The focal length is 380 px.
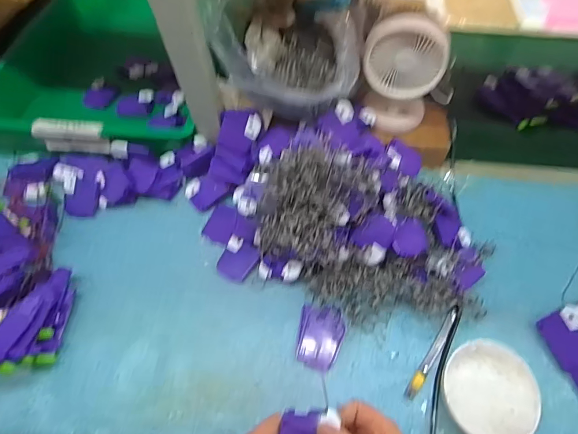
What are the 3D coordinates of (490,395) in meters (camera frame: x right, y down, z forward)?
(0.230, 0.202, 0.420)

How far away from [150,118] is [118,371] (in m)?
0.428

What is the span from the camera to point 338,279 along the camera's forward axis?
19.53 inches

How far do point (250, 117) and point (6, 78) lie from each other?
46.2 centimetres

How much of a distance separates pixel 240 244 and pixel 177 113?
281 mm

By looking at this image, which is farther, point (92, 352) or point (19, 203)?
point (19, 203)

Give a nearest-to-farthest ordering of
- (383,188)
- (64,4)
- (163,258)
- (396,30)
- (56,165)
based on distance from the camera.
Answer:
(396,30)
(383,188)
(163,258)
(56,165)
(64,4)

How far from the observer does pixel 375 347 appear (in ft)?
1.579

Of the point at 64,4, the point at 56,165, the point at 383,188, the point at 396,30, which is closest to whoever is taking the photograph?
the point at 396,30

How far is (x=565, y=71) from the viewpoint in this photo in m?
0.668

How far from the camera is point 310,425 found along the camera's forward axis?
0.345m

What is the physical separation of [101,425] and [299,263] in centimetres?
28.9

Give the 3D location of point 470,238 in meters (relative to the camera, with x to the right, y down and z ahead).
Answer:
(0.267, 0.031, 0.533)

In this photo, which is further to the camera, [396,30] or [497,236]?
[497,236]

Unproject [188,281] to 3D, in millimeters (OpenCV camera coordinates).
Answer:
(-135, 87, 540)

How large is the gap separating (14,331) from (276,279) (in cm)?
30.5

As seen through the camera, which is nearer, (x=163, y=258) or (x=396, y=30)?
(x=396, y=30)

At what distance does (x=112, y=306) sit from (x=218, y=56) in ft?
1.191

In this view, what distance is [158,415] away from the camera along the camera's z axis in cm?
46.5

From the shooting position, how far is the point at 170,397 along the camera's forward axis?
47.1cm

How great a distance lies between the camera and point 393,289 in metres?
0.497

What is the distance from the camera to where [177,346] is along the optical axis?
49.8cm

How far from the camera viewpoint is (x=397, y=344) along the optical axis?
1.576 ft
